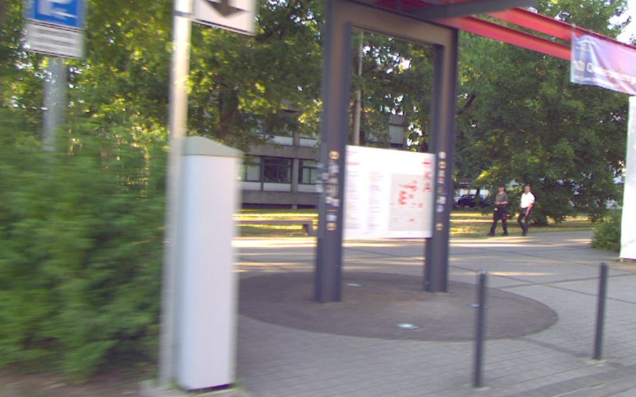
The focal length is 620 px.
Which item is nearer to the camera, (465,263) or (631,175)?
(465,263)

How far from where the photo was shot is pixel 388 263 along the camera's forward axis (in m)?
11.7

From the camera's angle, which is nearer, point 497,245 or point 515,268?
point 515,268

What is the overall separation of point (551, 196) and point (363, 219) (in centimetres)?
2106

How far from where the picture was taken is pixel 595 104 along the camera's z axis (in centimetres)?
2559

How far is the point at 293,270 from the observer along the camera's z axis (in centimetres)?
1038

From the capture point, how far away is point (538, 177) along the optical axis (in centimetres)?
2899

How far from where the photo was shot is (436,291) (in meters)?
8.97

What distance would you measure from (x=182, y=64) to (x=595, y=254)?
13.7m

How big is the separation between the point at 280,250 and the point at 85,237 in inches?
351

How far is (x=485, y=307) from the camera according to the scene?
7.98m

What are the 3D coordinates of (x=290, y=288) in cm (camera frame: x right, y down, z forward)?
(-38, 123, 866)

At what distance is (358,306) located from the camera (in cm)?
764

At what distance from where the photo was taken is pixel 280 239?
16.7 metres

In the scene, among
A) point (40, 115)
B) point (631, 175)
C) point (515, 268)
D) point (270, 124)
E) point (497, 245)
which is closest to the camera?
point (515, 268)

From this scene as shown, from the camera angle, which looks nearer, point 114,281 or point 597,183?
point 114,281

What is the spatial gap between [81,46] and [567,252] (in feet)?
42.8

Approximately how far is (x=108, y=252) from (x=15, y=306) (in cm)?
71

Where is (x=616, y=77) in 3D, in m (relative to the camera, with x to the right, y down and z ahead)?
(5.32, -2.07, 10.90)

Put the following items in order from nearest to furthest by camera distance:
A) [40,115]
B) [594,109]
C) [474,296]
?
1. [474,296]
2. [594,109]
3. [40,115]

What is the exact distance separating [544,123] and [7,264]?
87.3 feet

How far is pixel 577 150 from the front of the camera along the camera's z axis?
85.0ft

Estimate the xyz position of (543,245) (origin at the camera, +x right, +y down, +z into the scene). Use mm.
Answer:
(6316, 1252, 17008)
